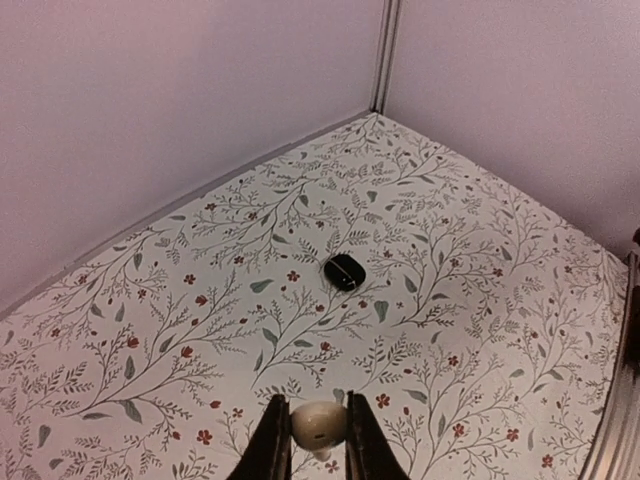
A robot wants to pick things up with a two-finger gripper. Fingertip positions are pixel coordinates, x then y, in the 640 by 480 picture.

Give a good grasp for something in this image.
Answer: [[319, 264], [370, 286]]

